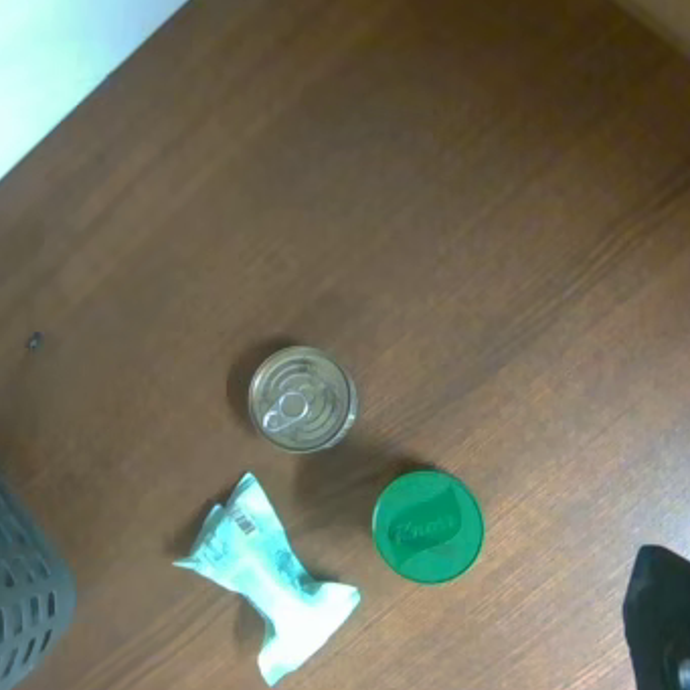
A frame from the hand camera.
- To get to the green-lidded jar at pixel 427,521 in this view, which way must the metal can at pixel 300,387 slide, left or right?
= right
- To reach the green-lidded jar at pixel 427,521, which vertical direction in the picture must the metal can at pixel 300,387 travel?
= down
